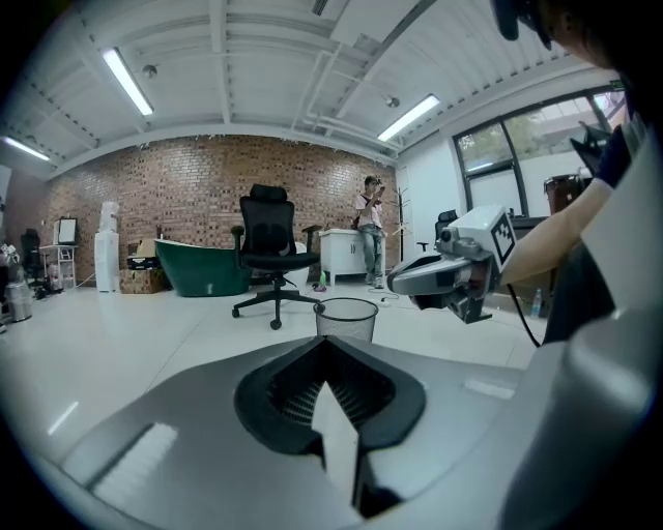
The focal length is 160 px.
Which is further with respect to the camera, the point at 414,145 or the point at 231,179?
the point at 414,145

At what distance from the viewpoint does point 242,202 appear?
4.090ft

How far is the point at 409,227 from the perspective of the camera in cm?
293.2

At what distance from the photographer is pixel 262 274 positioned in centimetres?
226.6

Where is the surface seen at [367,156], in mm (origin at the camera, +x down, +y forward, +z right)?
(-2271, 2890, 857)

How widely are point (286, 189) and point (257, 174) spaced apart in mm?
524

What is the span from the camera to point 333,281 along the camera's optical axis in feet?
7.267

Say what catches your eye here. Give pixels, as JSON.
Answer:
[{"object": "wastebasket", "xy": [344, 318]}]

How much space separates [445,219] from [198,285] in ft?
11.675

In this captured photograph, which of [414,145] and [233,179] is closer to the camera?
[233,179]

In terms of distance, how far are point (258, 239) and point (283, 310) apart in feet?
2.077

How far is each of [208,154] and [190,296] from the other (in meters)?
2.149

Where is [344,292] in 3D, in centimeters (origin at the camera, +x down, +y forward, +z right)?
(34.7, 185.7, 21.2)

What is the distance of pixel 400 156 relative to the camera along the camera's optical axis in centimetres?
293.9

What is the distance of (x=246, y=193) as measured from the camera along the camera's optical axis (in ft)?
6.893

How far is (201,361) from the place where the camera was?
0.510m

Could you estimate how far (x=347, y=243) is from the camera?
7.363ft

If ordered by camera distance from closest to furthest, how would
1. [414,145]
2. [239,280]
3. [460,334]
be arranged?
1. [460,334]
2. [239,280]
3. [414,145]
